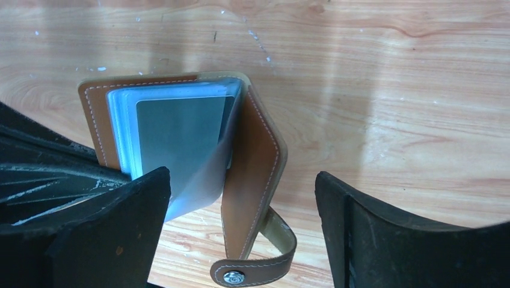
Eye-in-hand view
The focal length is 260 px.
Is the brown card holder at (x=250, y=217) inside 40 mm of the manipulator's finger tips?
yep
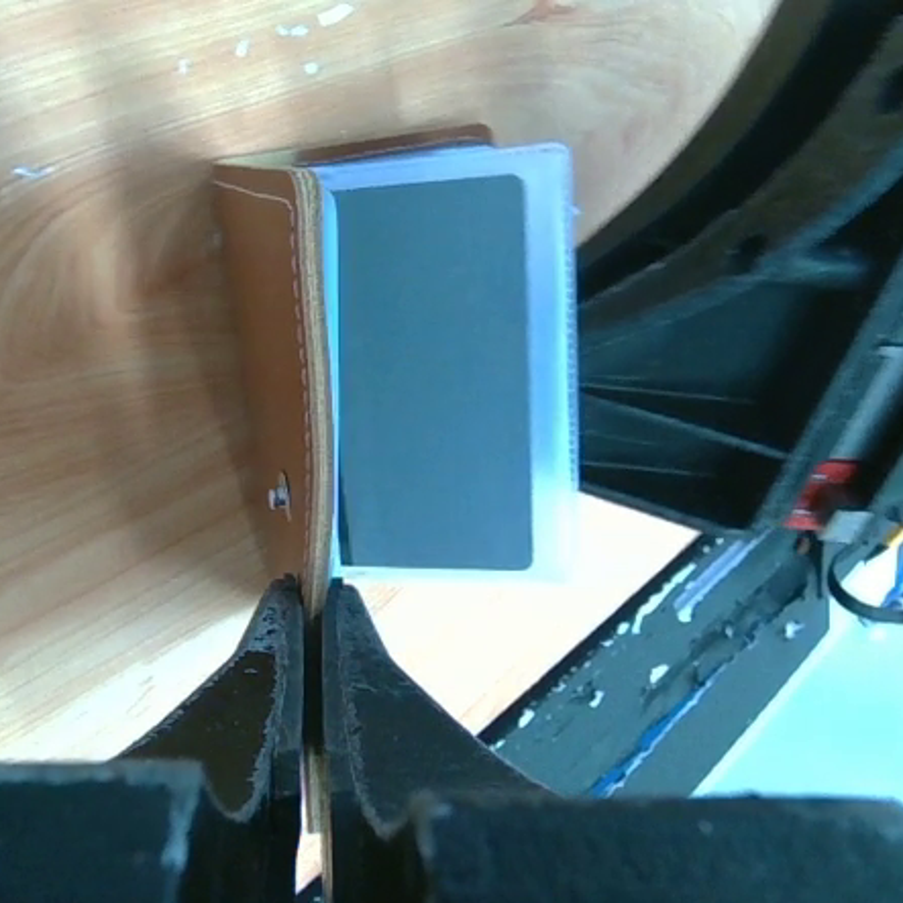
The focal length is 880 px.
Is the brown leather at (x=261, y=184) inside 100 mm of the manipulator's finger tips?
yep
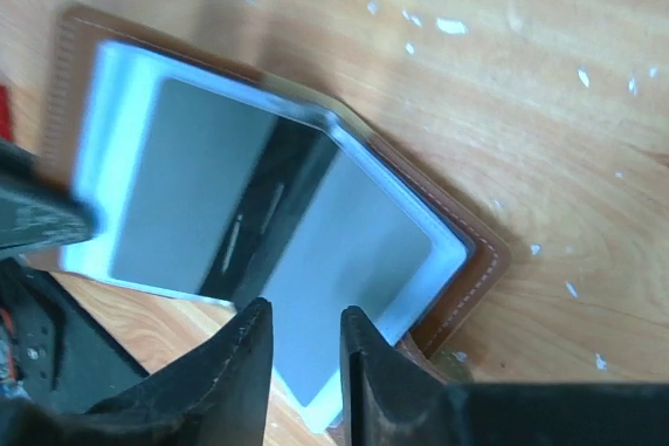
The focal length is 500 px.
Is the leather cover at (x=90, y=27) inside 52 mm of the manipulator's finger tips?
nope
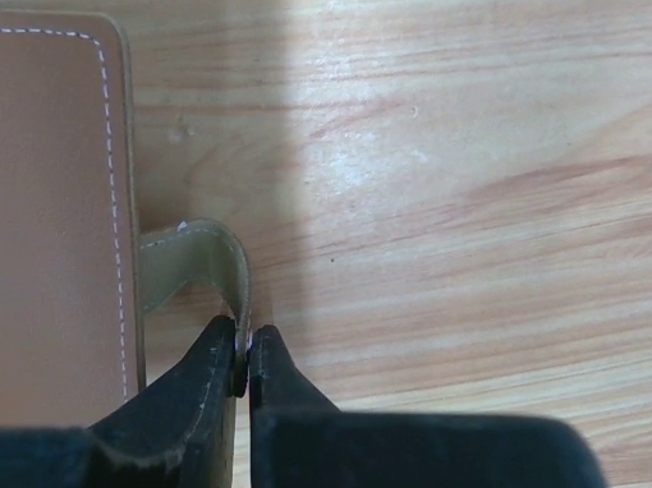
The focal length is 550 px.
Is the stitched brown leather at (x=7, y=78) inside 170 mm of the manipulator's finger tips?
yep
